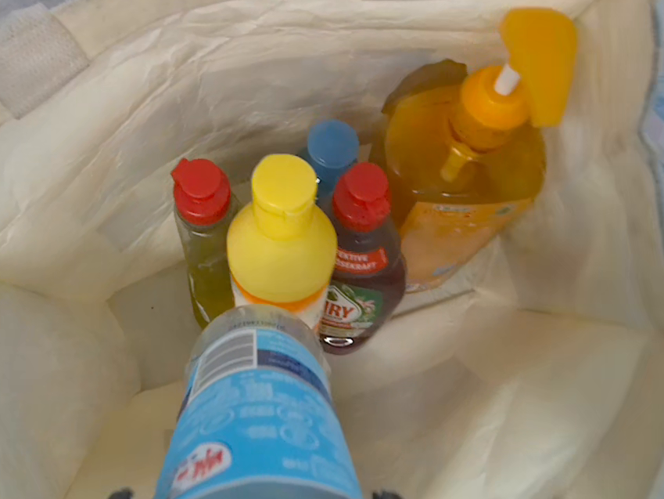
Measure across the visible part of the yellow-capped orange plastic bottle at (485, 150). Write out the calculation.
True size: about 8.5 cm
Edge pixels: (430, 88), (531, 202)
Size in the image = sqrt((531 - 430)^2 + (202 - 88)^2) = 152 px
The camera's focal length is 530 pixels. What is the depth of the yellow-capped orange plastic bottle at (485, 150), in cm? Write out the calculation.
Distance = focal length * true size / size in the image = 530 * 8.5 / 152 = 29.6 cm
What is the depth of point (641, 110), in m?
0.199
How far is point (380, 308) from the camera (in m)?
0.349
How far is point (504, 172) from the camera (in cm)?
29.6
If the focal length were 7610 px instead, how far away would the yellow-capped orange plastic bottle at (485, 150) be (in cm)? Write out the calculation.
Distance = focal length * true size / size in the image = 7610 * 8.5 / 152 = 425.6 cm
